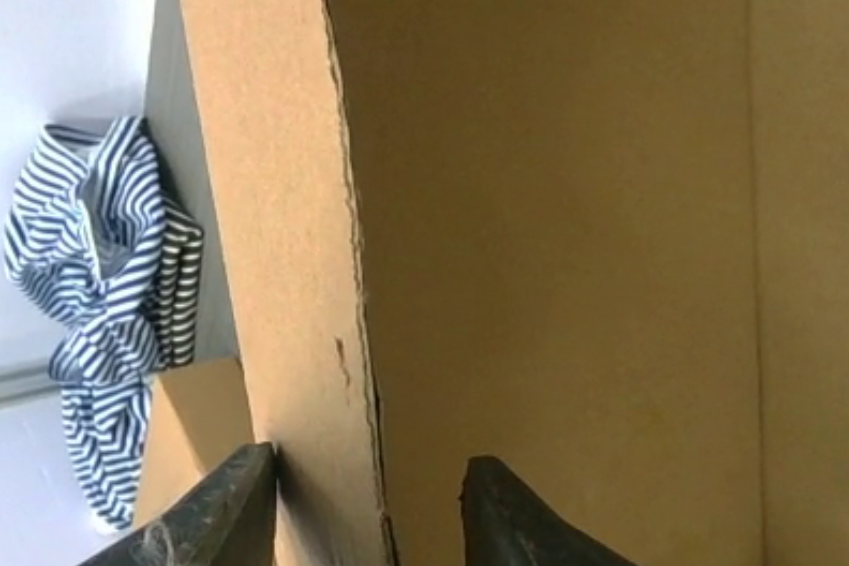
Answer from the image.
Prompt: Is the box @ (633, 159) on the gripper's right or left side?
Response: right

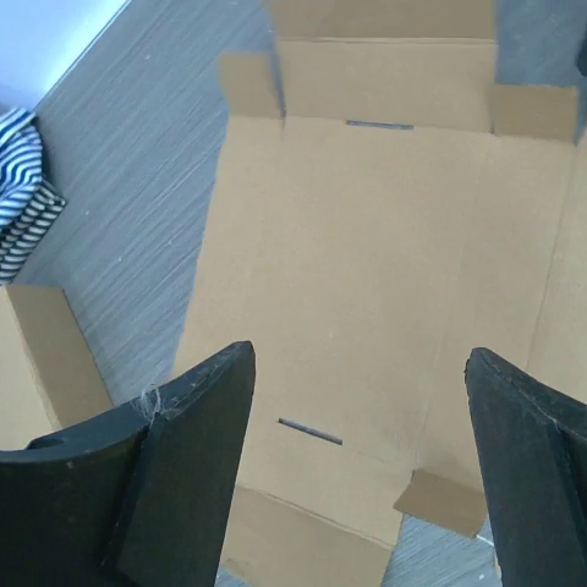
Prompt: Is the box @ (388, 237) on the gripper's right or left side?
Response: right

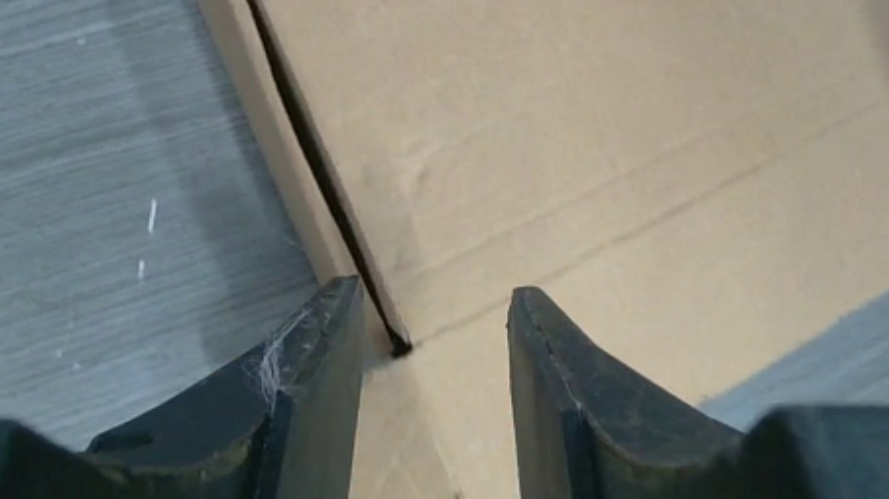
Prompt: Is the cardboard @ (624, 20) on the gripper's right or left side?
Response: right

